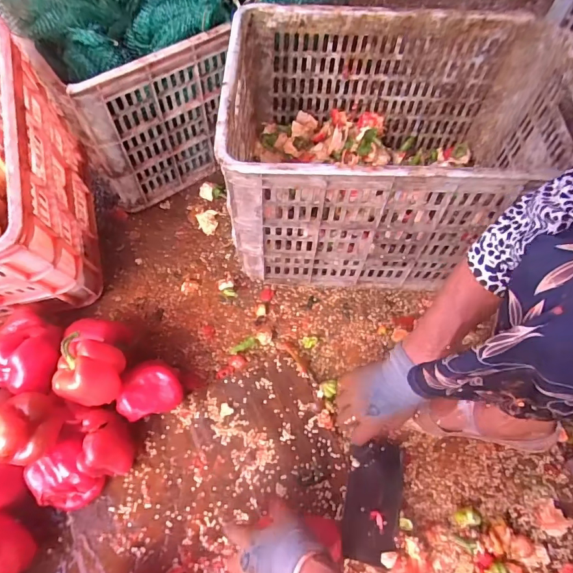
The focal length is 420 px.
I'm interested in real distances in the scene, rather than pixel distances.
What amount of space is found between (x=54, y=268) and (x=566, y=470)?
0.803 metres

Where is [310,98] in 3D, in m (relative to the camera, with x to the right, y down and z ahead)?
(0.045, -0.362, 0.817)

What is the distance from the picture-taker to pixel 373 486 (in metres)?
0.597

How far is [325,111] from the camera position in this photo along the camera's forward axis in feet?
2.757

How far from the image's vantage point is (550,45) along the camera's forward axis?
70.2cm

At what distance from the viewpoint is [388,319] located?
0.739 meters

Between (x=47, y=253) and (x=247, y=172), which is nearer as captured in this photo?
(x=247, y=172)

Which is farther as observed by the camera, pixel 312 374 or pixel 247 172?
pixel 312 374

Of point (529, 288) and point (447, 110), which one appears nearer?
point (529, 288)

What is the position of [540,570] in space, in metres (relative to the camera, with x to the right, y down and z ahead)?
(0.336, 0.376, 0.553)

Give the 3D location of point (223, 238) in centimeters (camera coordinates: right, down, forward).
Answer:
(-12.7, -9.5, 83.5)

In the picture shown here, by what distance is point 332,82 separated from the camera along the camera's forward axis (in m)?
0.786

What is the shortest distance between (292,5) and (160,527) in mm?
806

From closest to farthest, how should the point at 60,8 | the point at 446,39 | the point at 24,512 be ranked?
1. the point at 24,512
2. the point at 60,8
3. the point at 446,39

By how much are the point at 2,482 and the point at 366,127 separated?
0.830 m

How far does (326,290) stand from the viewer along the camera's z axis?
0.770 metres

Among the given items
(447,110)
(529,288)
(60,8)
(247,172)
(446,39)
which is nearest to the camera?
(529,288)

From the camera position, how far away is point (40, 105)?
2.162 ft

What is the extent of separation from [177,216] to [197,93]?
0.243m

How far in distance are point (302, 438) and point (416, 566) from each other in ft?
0.706

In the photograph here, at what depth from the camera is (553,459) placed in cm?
62.1

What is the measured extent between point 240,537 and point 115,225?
641mm

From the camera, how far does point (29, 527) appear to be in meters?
0.560
